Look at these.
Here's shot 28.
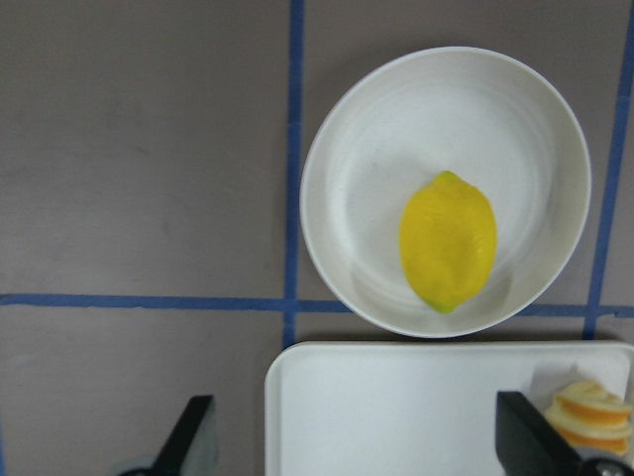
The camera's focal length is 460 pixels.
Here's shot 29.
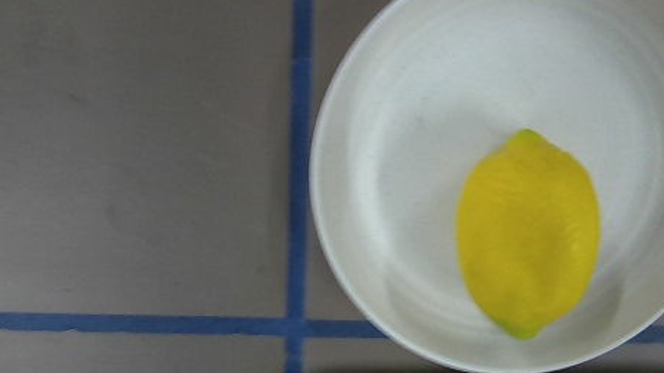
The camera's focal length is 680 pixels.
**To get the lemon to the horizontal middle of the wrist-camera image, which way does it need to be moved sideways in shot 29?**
left

